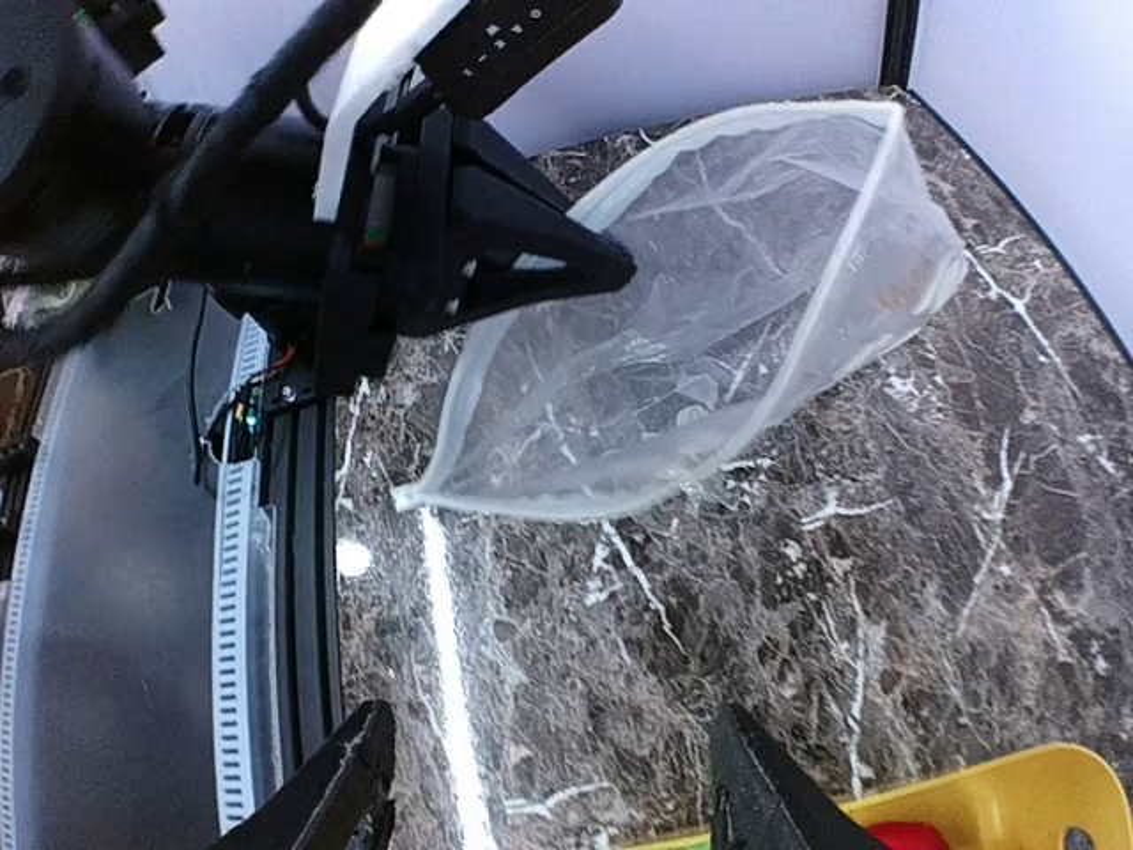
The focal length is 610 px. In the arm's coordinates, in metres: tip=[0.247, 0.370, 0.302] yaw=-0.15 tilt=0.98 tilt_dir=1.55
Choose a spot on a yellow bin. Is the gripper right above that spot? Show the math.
Yellow bin: pixel (1020, 801)
Spot straight below the gripper: (644, 738)
Offset right in the picture ≈ 0.234 m
Offset up in the picture ≈ -0.079 m
Picture right, in the arm's axes = (cos(yaw), sin(yaw)) = (cos(-0.15), sin(-0.15)) = (0.989, -0.149)
Picture up, in the arm's axes = (-sin(yaw), cos(yaw)) = (0.149, 0.989)
Move = offset right * picture right + offset up * picture up = 0.234 * (0.989, -0.149) + (-0.079) * (0.149, 0.989) = (0.220, -0.113) m
Goal = tip + move = (0.247, 0.370) + (0.220, -0.113) = (0.467, 0.257) m
Distance to move = sqrt(0.220^2 + (-0.113)^2) = 0.247 m
Lined up (within 0.02 m)? 0.247 >= 0.02, so no
